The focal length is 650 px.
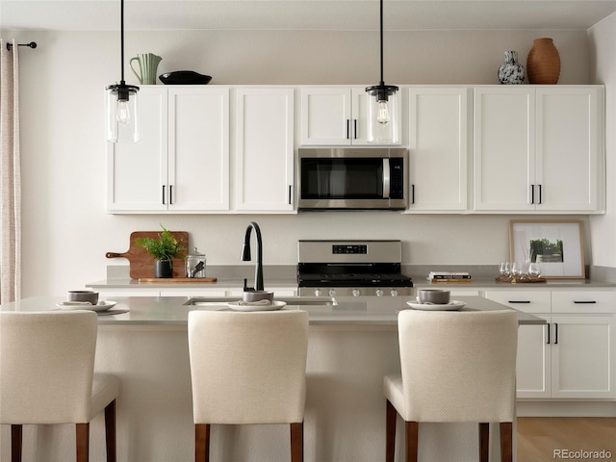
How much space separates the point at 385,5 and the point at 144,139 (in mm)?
1806

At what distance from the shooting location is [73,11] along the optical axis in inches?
168

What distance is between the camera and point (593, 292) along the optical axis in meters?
4.16

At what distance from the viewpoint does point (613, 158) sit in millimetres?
4273

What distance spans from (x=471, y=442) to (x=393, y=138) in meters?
1.28

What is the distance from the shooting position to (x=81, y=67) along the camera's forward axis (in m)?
4.67

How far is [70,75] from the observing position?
466cm

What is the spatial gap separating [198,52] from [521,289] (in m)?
2.76

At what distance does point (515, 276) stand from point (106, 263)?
2.87 meters

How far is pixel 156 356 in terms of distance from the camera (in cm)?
265

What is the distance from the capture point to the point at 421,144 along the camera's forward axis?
437 centimetres

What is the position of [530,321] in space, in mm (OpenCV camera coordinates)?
(820, 335, 2395)

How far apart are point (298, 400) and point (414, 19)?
3064 millimetres

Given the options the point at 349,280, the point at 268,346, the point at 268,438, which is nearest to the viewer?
the point at 268,346

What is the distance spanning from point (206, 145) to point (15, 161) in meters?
1.39

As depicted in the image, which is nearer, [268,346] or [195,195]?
[268,346]

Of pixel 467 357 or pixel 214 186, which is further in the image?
pixel 214 186

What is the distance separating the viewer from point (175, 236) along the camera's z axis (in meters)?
4.67

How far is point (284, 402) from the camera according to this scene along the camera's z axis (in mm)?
2299

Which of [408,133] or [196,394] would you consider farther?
[408,133]

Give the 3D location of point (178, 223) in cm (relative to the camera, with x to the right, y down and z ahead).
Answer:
(-94, -5, 471)

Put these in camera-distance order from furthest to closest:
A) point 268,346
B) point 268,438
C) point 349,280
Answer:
1. point 349,280
2. point 268,438
3. point 268,346

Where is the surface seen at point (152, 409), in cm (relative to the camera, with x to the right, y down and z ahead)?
(-63, 73, 265)
